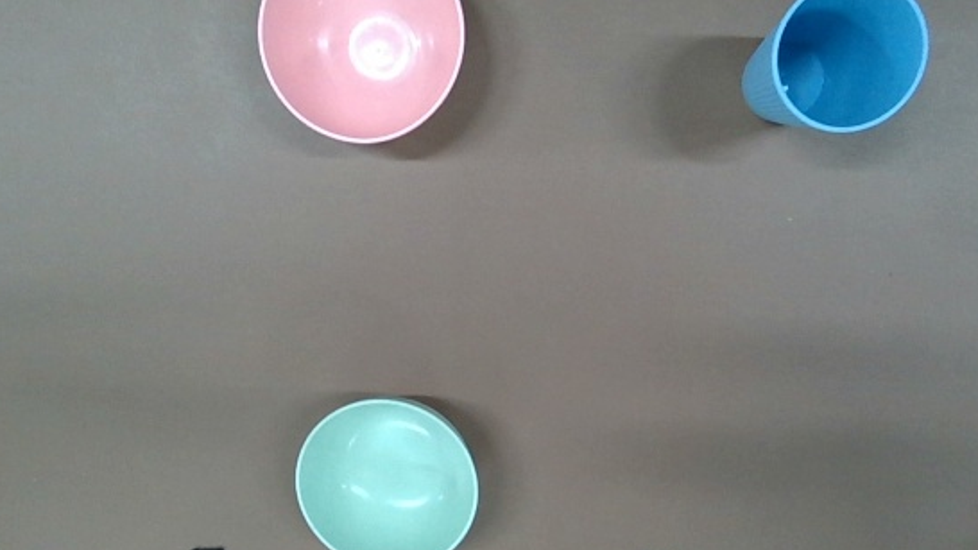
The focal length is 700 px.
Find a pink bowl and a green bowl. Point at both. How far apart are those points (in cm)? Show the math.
Pink bowl: pixel (360, 9), depth ~ 48.2 cm
Green bowl: pixel (384, 473), depth ~ 55.3 cm
Gap in the image plane ~ 34.0 cm
Depth gap = 55.3 - 48.2 = 7.1 cm
Straight-line distance = sqrt(gap in the image plane**2 + depth gap**2) = sqrt(34.0**2 + 7.1**2) = 34.7 cm
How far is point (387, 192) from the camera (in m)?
0.518
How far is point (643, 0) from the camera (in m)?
0.478
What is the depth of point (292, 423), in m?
0.560
